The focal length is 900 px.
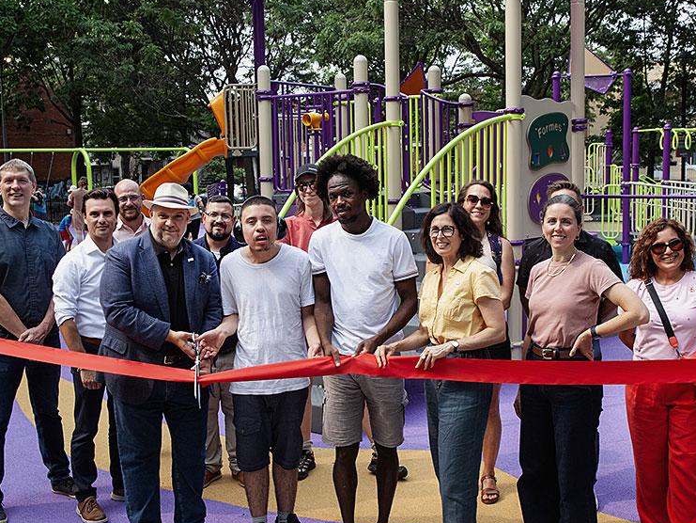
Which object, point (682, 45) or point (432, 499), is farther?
point (682, 45)

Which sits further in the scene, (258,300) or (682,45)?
(682,45)

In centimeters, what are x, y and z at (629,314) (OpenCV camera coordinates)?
(122, 23, 380)

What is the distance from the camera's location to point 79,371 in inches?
198

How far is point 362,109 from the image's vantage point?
10.3 metres

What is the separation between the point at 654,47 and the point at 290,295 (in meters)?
25.0

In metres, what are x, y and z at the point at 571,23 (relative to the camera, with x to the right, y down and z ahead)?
(1.97, -2.09, 7.78)

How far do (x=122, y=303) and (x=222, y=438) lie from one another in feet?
8.63

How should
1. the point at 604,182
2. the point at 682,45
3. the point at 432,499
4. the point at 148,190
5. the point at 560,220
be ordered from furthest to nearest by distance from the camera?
the point at 682,45 > the point at 604,182 > the point at 148,190 > the point at 432,499 > the point at 560,220

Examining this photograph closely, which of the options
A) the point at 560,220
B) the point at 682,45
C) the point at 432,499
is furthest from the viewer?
the point at 682,45

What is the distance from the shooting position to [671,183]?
14.4m

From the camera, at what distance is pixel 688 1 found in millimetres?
25444

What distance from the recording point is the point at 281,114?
11458 mm

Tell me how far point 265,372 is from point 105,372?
31.3 inches

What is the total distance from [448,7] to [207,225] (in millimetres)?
20822

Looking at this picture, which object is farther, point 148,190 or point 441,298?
point 148,190

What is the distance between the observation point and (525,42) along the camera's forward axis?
79.1ft

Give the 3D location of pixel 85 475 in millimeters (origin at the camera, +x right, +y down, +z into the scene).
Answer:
(-1471, 1201, 5151)

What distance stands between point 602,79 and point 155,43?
58.5ft

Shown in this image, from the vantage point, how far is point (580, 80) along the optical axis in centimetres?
802

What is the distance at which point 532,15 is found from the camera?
24.2 metres

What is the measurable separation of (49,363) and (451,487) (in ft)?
7.94

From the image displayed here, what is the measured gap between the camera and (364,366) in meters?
4.02
